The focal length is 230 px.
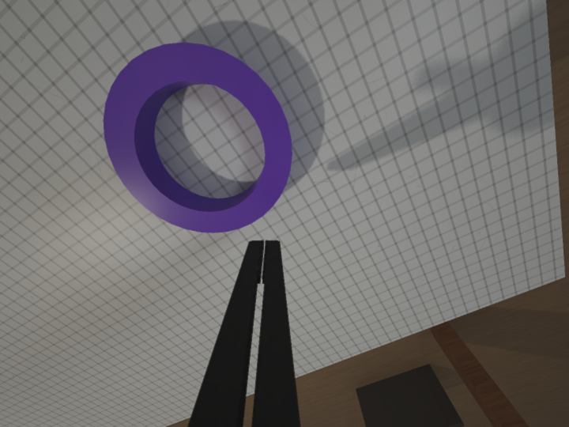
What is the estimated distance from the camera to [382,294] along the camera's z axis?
0.727 feet

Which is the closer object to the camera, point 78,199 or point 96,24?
point 96,24

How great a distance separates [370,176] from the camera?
0.170 metres

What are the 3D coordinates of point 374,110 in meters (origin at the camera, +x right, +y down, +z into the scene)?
(0.059, -0.068, 0.150)

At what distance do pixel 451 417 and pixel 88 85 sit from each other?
81.24 inches

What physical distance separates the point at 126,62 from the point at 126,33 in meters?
0.014

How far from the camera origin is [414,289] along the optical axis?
0.719ft

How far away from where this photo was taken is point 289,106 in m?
0.148

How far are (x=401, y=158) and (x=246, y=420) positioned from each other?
96.99 inches

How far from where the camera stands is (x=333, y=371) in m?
1.609

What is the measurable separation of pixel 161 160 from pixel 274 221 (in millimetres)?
93

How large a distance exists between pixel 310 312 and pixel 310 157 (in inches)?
6.10

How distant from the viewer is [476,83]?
0.145 meters

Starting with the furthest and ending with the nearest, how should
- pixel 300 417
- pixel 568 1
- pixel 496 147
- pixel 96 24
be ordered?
pixel 300 417
pixel 568 1
pixel 496 147
pixel 96 24

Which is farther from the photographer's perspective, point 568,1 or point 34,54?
point 568,1

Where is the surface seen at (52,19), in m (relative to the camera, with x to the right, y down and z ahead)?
(-0.128, -0.107, 0.126)

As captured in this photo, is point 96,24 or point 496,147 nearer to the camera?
point 96,24

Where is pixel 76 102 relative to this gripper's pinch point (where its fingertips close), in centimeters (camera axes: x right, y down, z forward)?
(-12.0, -8.7, 1.4)

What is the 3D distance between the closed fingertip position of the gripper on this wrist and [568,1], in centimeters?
133.9

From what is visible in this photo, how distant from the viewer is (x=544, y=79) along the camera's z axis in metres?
0.145

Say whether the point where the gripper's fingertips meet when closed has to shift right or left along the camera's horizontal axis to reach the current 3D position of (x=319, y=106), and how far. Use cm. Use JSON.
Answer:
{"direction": "right", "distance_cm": 3.4}

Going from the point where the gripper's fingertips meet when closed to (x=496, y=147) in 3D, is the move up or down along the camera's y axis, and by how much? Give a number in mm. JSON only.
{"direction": "up", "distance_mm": 64}

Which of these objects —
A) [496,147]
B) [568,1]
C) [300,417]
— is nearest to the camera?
[496,147]

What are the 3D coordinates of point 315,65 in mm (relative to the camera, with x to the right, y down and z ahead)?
(19, -90, 139)

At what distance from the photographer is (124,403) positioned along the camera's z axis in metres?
0.294

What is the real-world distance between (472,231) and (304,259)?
14.3 cm

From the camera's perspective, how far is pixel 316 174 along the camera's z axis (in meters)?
0.168
